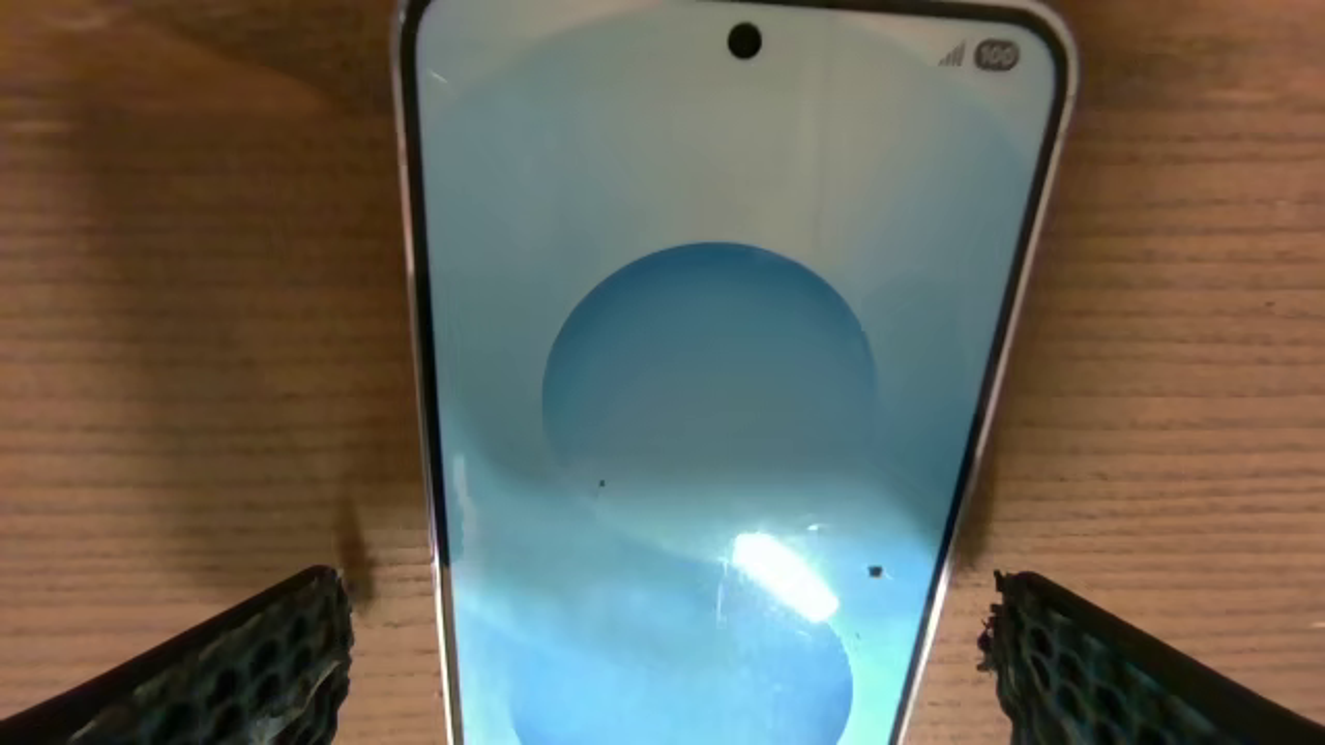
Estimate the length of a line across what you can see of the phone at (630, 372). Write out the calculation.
Physical size ≈ 7.1 cm
Endpoints: (419, 372), (1000, 372)
Size in the image = 1000 − 419 = 581 px
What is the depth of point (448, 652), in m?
0.098
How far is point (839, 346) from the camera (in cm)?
8.0
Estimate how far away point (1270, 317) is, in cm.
9.2
